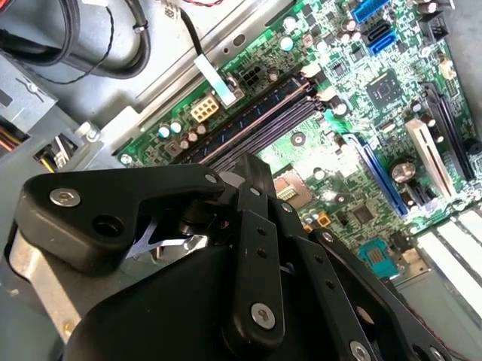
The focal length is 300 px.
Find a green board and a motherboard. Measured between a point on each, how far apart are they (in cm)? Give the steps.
Green board: at (414, 62), depth ≈ 21.3 cm
Motherboard: at (349, 101), depth ≈ 22.6 cm
Offset in the image plane ≈ 5.0 cm
Depth offset = 22.6 − 21.3 = 1.3 cm
Distance = √(offset in the image plane² + depth offset²) = √(5.0² + 1.3²) = 5.2 cm
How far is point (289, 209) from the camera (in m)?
0.128
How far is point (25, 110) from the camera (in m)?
0.175
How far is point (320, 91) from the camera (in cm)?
20.8
